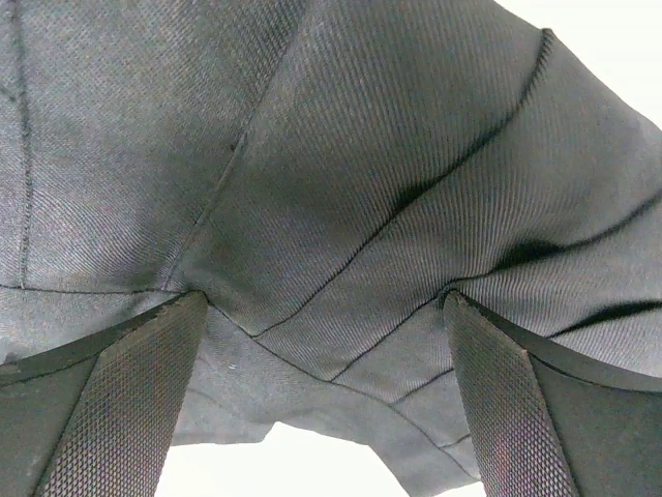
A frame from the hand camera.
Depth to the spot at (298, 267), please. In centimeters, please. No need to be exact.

Roughly 13 cm from the viewpoint.

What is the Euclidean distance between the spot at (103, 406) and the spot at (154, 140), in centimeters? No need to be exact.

roughly 7 cm

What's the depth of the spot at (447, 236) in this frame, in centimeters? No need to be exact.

Maybe 12 cm.

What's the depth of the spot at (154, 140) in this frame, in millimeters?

Maybe 114 mm.

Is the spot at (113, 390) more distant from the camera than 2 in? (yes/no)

Yes

